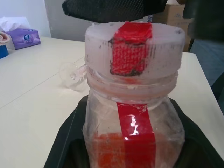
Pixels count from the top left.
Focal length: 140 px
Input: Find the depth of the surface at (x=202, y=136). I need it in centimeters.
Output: Depth: 6.3 centimeters.
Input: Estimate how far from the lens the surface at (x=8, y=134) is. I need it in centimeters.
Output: It's 20.8 centimeters away.
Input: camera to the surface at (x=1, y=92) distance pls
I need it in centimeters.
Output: Depth: 30.2 centimeters.
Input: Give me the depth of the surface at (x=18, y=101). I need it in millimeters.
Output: The camera is 278 millimeters from the surface at (x=18, y=101).
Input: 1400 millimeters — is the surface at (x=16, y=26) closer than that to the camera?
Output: yep
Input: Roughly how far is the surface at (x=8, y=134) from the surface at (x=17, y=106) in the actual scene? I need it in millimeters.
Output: It's about 69 millimeters.
